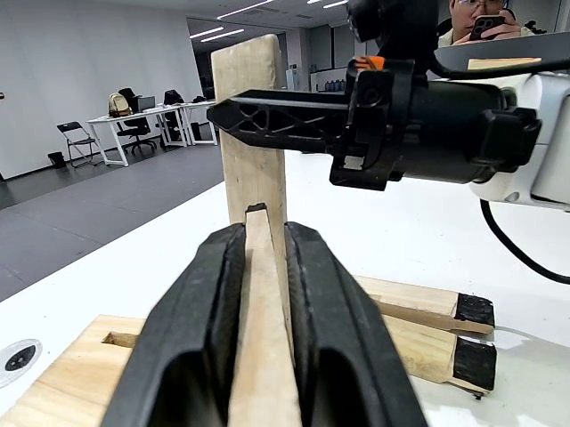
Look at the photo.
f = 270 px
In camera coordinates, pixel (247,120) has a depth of 14.3 centimeters.
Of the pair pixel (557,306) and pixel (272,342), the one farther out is pixel (557,306).
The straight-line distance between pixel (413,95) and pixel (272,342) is 12.7 centimeters.
